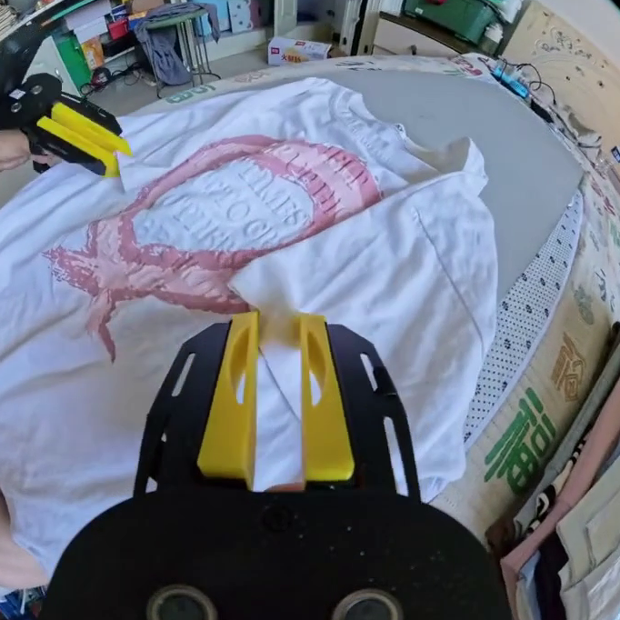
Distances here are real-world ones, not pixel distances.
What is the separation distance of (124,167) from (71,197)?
115 millimetres

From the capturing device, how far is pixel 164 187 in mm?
310

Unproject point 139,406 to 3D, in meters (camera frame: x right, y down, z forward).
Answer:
(-0.173, 0.098, 0.215)

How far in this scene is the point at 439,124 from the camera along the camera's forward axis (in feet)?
1.59

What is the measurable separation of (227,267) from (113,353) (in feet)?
0.53

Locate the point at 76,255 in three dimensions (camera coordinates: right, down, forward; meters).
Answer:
(-0.310, -0.080, 0.254)

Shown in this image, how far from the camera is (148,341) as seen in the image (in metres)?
0.24

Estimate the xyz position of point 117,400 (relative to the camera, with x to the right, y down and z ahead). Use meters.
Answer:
(-0.201, 0.093, 0.212)

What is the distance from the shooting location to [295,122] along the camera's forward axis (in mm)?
392

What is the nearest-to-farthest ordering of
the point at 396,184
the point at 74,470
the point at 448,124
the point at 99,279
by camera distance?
the point at 74,470, the point at 99,279, the point at 396,184, the point at 448,124

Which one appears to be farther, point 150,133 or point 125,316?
point 150,133

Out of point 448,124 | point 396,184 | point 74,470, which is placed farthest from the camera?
point 448,124

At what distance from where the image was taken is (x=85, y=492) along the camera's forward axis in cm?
16.8

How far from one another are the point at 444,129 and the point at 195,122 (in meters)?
0.53

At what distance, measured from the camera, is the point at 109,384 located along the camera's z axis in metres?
0.22

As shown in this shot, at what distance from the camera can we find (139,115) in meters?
0.39

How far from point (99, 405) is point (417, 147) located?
24.58 inches

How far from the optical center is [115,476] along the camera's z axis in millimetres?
184

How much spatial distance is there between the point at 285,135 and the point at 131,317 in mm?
361

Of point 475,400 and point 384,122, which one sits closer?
point 475,400

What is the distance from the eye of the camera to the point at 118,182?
31.1 cm

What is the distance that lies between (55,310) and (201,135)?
35.5 centimetres

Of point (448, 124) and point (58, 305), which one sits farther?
point (448, 124)
